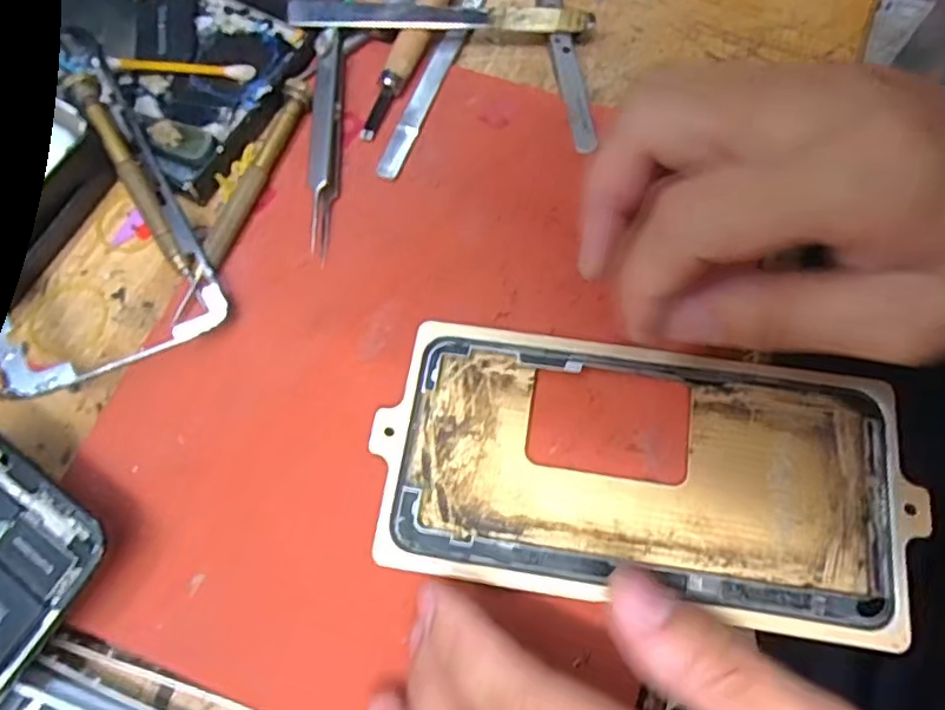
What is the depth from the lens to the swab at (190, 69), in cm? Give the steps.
Edges: (107, 65), (256, 73)
Actual span parallel to the image plane ≈ 6.4 cm
Span in pixels = √((256 - 107)² + (73 - 65)²) = 149 px
Focal length ≈ 660 px
Distance from the camera = focal length · actual span / span in pixels = 660 · 6.4 / 149 = 28.3 cm
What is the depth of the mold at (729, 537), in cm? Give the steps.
Edges: (371, 431), (932, 524)
Actual span parallel to the image plane ≈ 18.9 cm
Span in pixels = √((932 - 371)² + (524 - 431)²) = 569 px
Distance from the camera = focal length · actual span / span in pixels = 660 · 18.9 / 569 = 21.9 cm
